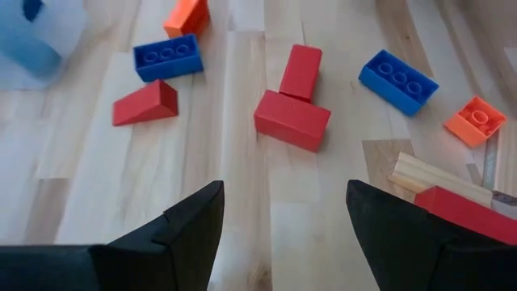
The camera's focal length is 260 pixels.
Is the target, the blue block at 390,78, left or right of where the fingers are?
Right.
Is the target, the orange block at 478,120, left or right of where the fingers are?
Right.
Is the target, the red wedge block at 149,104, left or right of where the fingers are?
Left.
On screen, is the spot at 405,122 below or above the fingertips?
Above.
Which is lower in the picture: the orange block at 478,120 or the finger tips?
The finger tips.
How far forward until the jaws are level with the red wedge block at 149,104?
5.6 in.
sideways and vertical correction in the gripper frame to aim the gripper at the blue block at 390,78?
Right by 4.5 in / up by 1.3 in.
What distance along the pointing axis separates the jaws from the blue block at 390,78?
6.4 in.
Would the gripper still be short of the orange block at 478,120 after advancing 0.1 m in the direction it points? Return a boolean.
True
